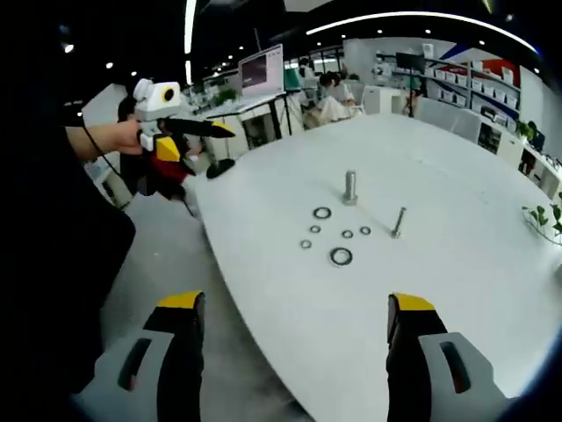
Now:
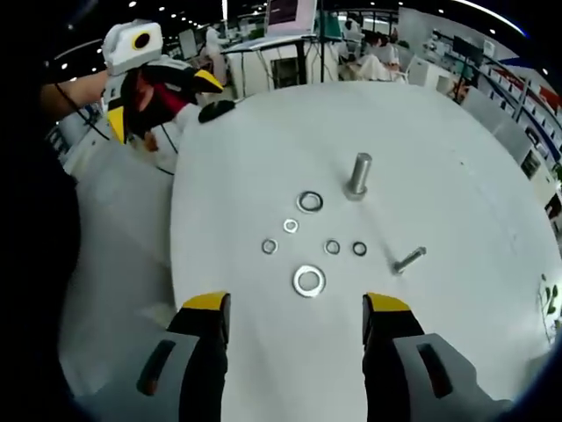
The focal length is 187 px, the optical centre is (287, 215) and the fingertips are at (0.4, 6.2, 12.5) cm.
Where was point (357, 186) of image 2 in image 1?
[351, 194]
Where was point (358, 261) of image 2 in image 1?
[367, 237]
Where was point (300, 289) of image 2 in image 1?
[336, 262]
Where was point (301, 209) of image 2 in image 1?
[318, 219]
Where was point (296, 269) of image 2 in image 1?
[329, 252]
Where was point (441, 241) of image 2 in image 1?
[423, 213]
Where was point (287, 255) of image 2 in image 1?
[320, 246]
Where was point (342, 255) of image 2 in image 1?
[356, 236]
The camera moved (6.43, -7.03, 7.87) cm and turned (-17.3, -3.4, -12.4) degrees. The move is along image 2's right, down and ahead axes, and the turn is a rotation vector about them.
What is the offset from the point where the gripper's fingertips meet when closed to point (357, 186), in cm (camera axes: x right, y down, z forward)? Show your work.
Match in image 1: (351, 194)
Lens distortion: small
Corrected for the turn = (351, 194) rotated by (17.3, 3.4, 12.4) degrees = (379, 150)
Disparity in y = 150 - 186 = -36 px
Pixels from centre = 150 - 215 = -65 px
Depth = (focal length · move down - pixels from centre · move ahead) / disparity = (187 · (-7.03) - (-65) · 7.87) / (-36) = (-1314.61 - (-511.55)) / (-36) = -803.06 / (-36) = 22.3 cm
Right of the camera ≈ 8.9 cm
Down from the camera ≈ -3.6 cm
Offset = (right, down, depth) - fingertips = (8.9, -3.6, 22.3) - (0.4, 6.2, 12.5) = (8.5, -9.8, 9.8) cm
If I closed now, would that point be between the fingertips? no
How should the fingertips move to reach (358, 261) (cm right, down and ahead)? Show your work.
Match in image 1: (367, 237)
Lens distortion: small
Corrected for the turn = (367, 237) rotated by (17.3, 3.4, 12.4) degrees = (379, 199)
Disparity in y = 199 - 261 = -62 px
Pixels from centre = 199 - 215 = -16 px
Depth = (focal length · move down - pixels from centre · move ahead) / disparity = (187 · (-7.03) - (-16) · 7.87) / (-62) = (-1314.61 - (-125.92)) / (-62) = -1188.69 / (-62) = 19.2 cm
Right of the camera ≈ 8.0 cm
Down from the camera ≈ 5.2 cm
Offset = (right, down, depth) - fingertips = (8.0, 5.2, 19.2) - (0.4, 6.2, 12.5) = (7.6, -1.0, 6.7) cm
If I closed now, would that point be between the fingertips? no
